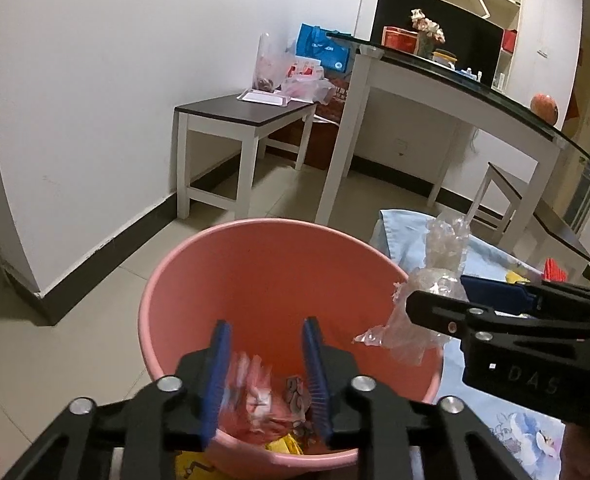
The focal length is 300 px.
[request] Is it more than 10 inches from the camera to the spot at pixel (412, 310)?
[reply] No
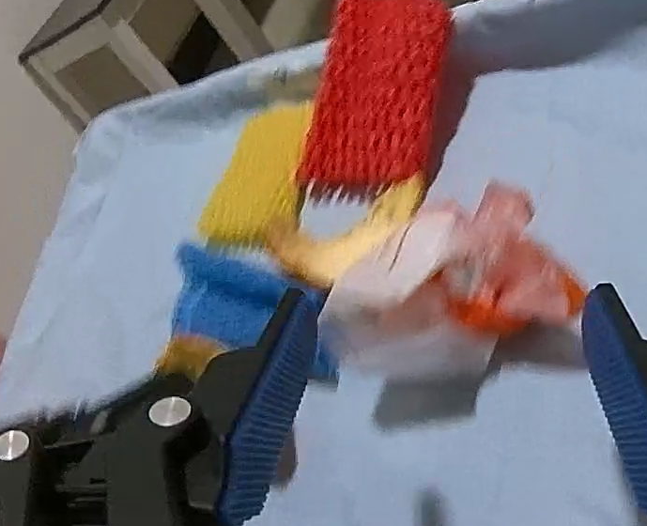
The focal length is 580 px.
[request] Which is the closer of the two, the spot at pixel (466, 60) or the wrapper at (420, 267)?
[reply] The wrapper at (420, 267)
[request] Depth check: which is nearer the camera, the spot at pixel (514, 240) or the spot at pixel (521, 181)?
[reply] The spot at pixel (514, 240)
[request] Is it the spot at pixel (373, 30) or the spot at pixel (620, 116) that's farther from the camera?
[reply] The spot at pixel (373, 30)
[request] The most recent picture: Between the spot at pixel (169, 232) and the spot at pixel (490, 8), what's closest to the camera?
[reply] The spot at pixel (490, 8)
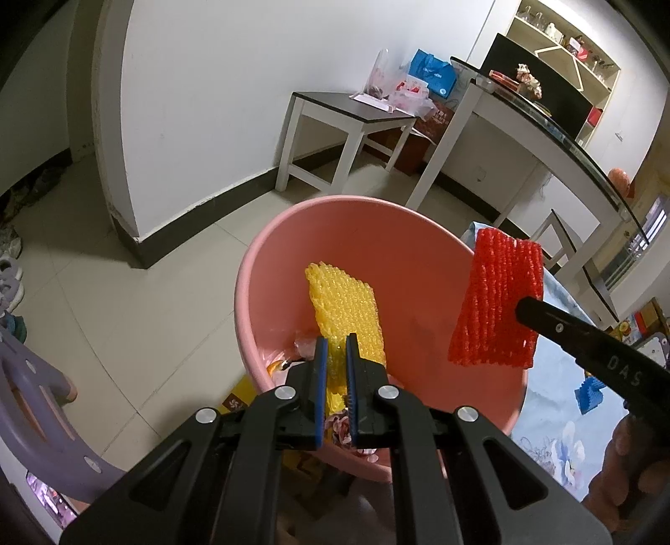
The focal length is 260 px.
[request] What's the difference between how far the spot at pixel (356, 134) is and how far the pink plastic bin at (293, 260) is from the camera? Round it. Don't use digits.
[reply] Twenty-two inches
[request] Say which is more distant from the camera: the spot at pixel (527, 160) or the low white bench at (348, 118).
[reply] The spot at pixel (527, 160)
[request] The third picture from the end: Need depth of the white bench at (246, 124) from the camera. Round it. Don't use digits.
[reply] Thirty-four inches
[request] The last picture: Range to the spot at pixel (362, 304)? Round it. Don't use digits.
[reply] Six inches
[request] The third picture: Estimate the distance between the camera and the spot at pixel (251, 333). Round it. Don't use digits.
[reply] Four inches
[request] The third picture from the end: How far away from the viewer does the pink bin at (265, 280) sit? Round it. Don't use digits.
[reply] Twelve inches
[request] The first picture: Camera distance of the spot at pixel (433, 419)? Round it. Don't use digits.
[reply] Three inches
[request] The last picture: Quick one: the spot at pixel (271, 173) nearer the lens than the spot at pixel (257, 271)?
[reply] No
